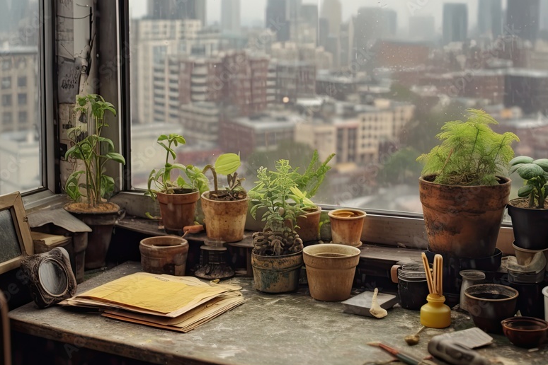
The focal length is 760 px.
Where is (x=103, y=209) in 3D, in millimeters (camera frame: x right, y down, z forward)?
(-685, 109, 3041)

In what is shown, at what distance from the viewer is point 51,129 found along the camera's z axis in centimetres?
321

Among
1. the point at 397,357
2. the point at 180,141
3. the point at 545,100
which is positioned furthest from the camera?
the point at 180,141

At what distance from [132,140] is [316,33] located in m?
0.97

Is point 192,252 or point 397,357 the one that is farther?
point 192,252

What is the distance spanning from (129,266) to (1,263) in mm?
577

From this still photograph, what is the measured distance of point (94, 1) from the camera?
10.8 feet

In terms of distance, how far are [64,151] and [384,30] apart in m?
1.43

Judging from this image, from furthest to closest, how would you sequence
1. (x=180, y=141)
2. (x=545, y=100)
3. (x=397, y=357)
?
(x=180, y=141) → (x=545, y=100) → (x=397, y=357)

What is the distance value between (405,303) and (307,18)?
3.85ft

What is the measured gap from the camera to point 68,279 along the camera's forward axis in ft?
8.76

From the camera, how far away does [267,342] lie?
2.27m

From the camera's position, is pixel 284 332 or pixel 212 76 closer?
pixel 284 332

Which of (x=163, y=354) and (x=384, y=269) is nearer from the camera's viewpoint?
(x=163, y=354)

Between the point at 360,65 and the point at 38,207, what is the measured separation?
4.63 feet

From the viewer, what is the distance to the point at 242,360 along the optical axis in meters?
2.12

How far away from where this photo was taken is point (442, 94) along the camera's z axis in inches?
109

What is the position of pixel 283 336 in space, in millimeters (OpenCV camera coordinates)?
(29, 472, 2313)

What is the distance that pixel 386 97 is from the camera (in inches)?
113

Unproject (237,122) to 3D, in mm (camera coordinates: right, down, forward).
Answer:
(-152, -252, 3164)

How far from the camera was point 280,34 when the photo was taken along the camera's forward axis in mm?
3031

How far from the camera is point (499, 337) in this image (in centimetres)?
228

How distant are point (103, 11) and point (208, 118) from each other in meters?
0.66
